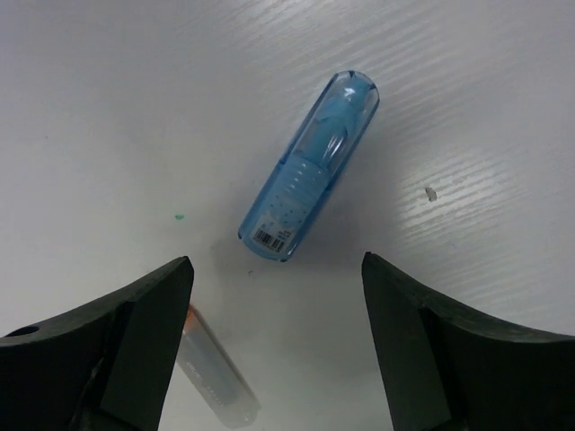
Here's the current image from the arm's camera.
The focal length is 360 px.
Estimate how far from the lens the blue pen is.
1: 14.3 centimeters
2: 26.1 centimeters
1

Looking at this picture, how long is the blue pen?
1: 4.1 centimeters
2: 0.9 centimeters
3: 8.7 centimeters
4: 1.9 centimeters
3

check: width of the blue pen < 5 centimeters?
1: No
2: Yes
2

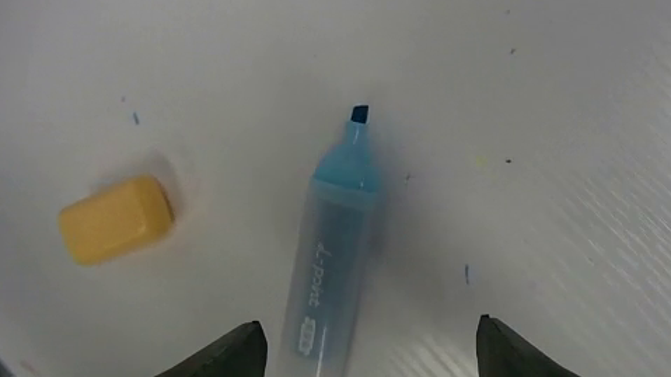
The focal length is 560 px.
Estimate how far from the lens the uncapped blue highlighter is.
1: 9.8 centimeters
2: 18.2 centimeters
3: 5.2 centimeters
2

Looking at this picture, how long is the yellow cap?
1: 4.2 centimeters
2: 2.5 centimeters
1

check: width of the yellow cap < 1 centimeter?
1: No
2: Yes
1

